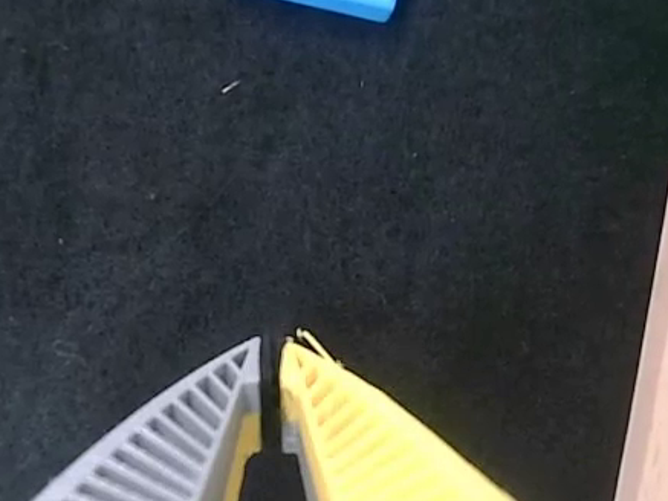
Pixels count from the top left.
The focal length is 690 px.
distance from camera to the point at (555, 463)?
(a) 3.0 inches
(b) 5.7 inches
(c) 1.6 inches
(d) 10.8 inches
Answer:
b
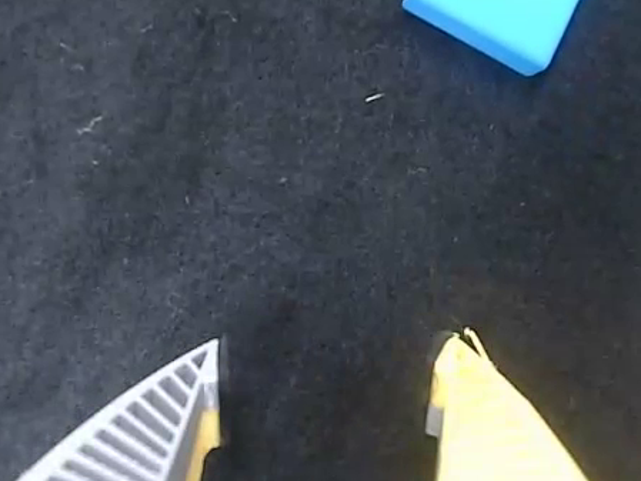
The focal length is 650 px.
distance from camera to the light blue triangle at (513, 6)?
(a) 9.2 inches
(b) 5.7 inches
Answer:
b
